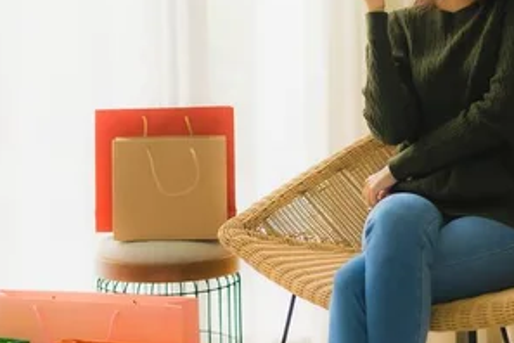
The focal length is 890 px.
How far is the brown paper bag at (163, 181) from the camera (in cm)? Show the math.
Edge pixels: (111, 189), (228, 189)
True size ≈ 26.8 cm
Apparent size = 228 - 111 = 117 px
Depth = focal length · true size / apparent size = 890 · 26.8 / 117 = 203.9 cm
